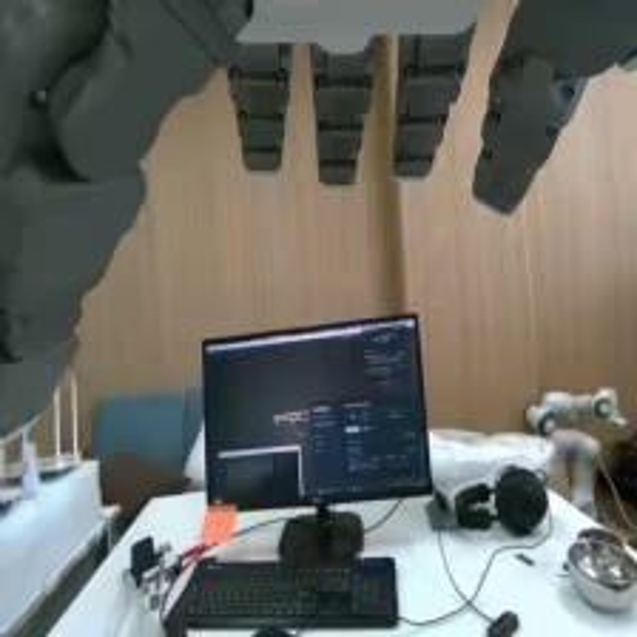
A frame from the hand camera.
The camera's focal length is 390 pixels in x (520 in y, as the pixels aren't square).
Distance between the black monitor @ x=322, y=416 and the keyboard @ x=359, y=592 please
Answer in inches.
About 12.0 inches
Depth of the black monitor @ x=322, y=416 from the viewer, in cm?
About 94.8 centimetres
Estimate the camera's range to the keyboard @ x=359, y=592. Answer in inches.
About 29.7 inches
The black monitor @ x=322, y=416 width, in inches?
About 20.7 inches
